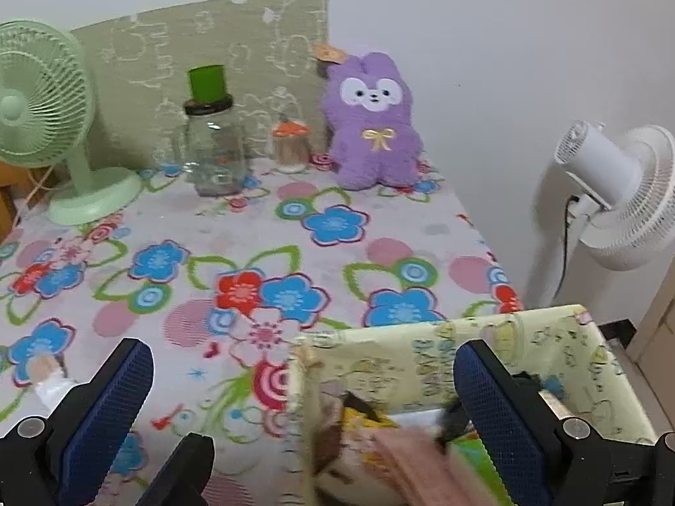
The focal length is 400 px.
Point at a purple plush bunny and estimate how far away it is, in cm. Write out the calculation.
Location: (374, 123)
Endpoints: (332, 129), (410, 115)
Size in pixels = √((410 − 332)² + (129 − 115)²) = 79 px
Physical size ≈ 11.7 cm
Depth = focal length × physical size ÷ size in pixels = 400 × 11.7 ÷ 79 = 59.2 cm
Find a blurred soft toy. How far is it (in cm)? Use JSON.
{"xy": [351, 439], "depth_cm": 19.1}
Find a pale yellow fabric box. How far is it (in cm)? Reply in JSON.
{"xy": [436, 328], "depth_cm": 21.9}
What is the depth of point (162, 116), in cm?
65.4
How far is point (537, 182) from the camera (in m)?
0.737
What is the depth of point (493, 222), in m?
0.788
